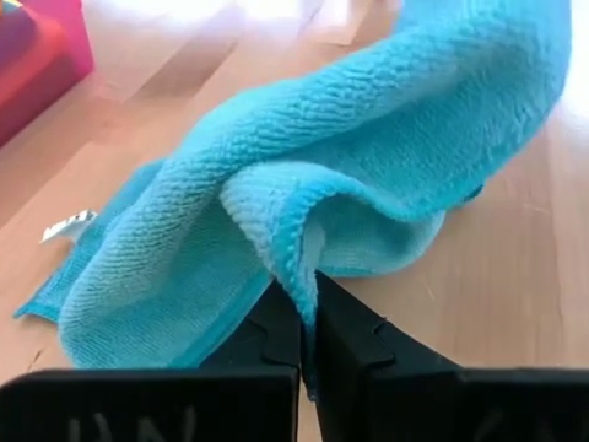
The surface at (x=556, y=134) lies at roughly 26.4 centimetres from the camera.
From where the picture was taken, the surface at (x=381, y=287) is about 18.8 centimetres away.
In camera coordinates, the surface at (x=453, y=262) has a depth of 19.8 centimetres.
As for the surface at (x=20, y=38) and the surface at (x=128, y=345), the farther away is the surface at (x=20, y=38).
Relative to the camera, the surface at (x=10, y=233) sits at a depth of 20.8 centimetres.
The z-distance from the camera to the surface at (x=103, y=325) is 12.6 centimetres.
